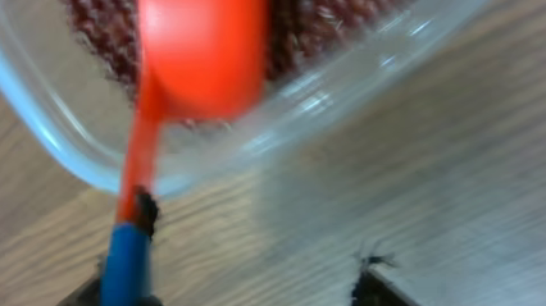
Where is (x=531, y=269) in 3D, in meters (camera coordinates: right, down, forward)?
(0.111, 0.050, 0.188)

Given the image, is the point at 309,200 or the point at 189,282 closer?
the point at 309,200

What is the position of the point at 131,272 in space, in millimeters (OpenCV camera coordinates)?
(-24, 20, 70)

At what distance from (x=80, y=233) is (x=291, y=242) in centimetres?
11.9

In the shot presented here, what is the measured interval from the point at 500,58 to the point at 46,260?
0.834ft

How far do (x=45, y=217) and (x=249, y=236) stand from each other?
11.9 centimetres

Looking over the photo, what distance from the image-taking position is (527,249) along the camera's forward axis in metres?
0.19

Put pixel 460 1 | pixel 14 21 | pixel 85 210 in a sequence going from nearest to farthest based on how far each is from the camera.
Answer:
pixel 460 1, pixel 14 21, pixel 85 210

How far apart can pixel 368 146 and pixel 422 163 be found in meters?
0.02

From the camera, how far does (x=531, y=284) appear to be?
0.19 meters

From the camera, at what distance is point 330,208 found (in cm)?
19.7

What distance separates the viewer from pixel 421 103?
0.579 ft

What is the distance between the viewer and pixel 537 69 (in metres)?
0.17

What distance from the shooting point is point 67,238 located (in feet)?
0.76

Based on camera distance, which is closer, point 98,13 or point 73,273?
point 98,13

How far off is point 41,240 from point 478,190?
23.1 cm

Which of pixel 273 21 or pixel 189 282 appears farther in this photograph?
pixel 189 282

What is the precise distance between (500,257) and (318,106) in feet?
0.42

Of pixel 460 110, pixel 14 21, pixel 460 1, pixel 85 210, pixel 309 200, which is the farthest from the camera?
pixel 85 210

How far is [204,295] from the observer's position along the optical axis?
0.22 meters

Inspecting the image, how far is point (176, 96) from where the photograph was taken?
111 mm

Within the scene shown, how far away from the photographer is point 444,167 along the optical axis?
7.18 inches

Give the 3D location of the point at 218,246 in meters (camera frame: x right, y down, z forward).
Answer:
(-0.028, 0.048, 0.214)
